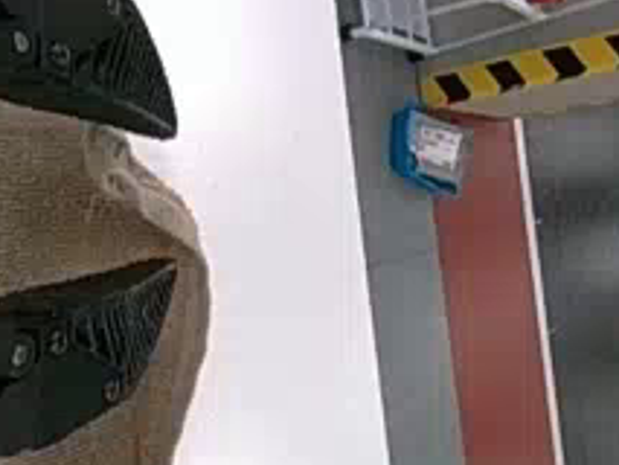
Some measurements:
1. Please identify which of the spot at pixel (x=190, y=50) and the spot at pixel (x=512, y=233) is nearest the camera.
The spot at pixel (x=190, y=50)
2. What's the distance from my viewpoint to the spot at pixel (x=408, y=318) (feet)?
6.3 feet
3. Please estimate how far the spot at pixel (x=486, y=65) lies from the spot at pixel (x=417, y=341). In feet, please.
2.9 feet
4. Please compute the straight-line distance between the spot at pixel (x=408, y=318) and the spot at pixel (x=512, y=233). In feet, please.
3.1 feet
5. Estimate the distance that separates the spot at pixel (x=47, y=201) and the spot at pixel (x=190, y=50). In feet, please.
0.3 feet
